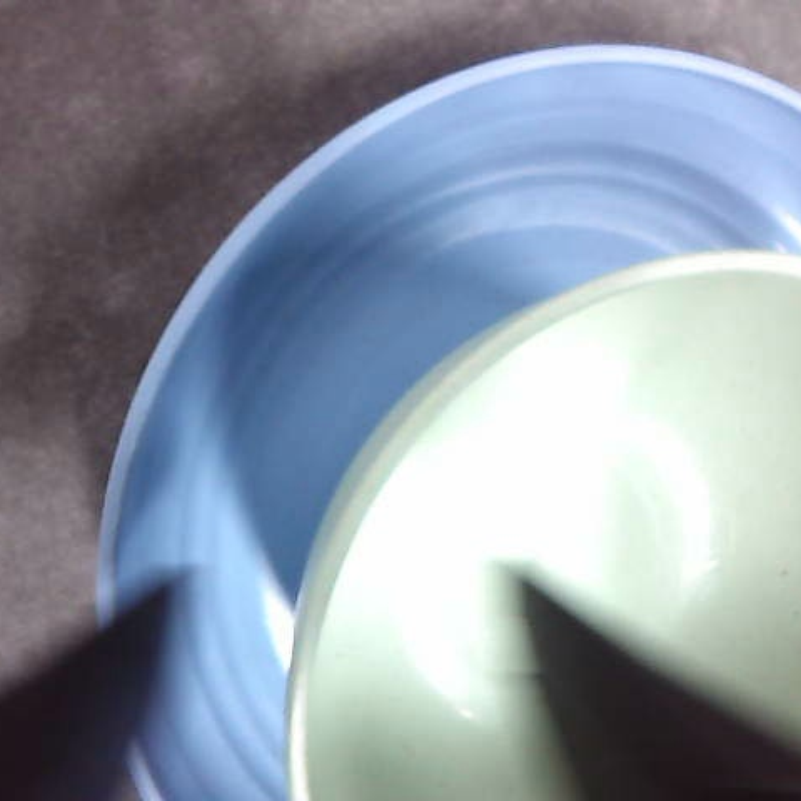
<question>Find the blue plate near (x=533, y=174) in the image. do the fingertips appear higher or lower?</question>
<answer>lower</answer>
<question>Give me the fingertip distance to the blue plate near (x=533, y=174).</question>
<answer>92 millimeters</answer>
